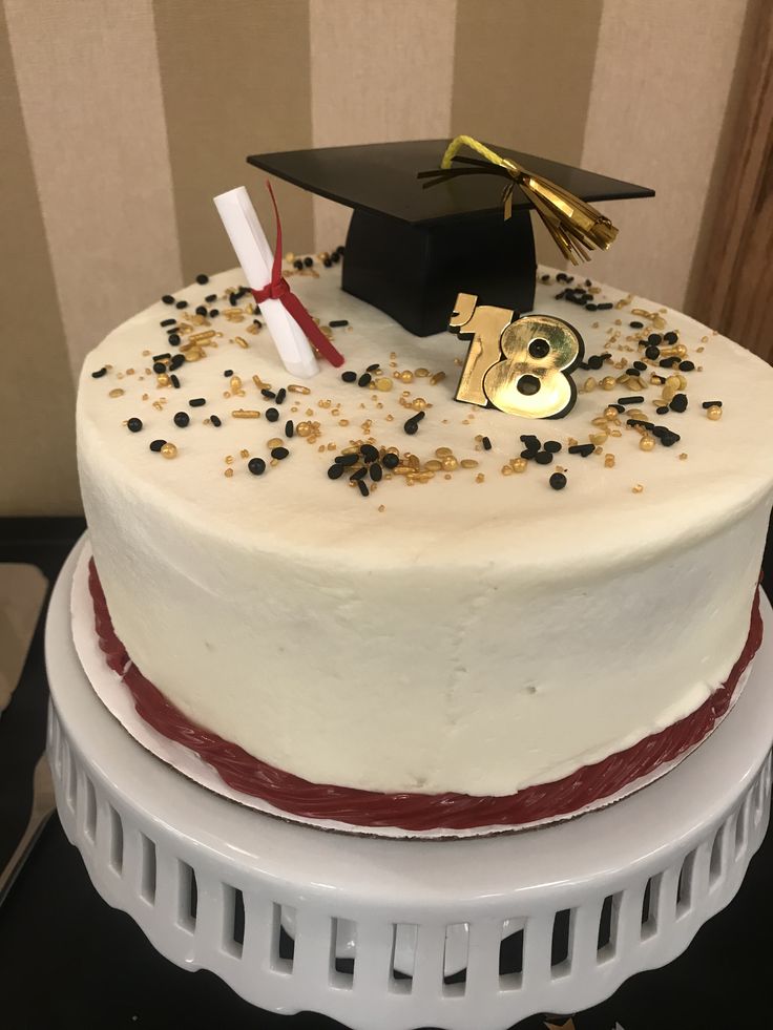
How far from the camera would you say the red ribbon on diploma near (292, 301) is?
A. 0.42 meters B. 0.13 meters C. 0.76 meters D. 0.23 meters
A
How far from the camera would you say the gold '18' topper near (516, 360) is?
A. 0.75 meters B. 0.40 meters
B
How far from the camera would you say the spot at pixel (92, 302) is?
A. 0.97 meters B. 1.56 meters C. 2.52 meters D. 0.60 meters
D
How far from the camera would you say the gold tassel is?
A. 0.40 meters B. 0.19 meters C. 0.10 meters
A
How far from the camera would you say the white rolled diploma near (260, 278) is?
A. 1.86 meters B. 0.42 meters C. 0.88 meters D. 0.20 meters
B
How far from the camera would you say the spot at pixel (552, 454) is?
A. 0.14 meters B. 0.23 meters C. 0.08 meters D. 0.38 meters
D
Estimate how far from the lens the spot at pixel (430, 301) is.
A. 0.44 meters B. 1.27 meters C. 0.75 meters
A
